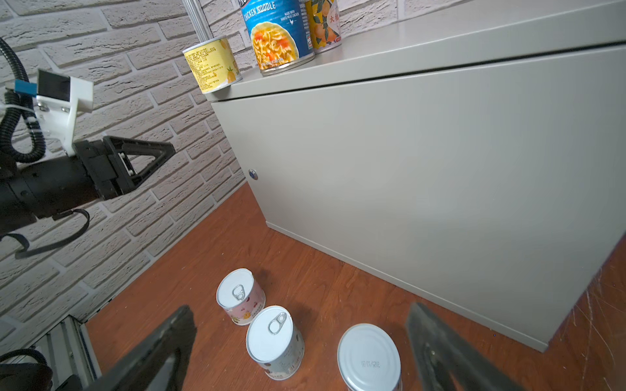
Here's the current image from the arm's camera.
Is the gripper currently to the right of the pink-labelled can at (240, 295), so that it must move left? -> Yes
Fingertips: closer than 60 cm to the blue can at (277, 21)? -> Yes
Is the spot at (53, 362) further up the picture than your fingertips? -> No
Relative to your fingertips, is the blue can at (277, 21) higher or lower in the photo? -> Higher
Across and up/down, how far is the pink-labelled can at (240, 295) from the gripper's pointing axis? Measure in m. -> left: 0.105, down: 0.252
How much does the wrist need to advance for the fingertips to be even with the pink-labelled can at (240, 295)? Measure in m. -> 0.217
